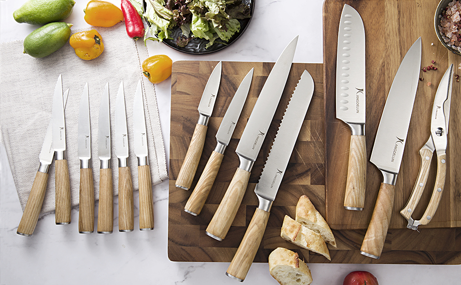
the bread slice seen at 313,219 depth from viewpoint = 485 millimeters.
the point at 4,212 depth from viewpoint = 564 millimeters.
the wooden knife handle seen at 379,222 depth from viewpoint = 468 millimeters.
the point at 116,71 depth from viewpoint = 571 millimeters.
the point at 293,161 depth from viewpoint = 516 millimeters.
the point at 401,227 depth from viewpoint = 490 millimeters.
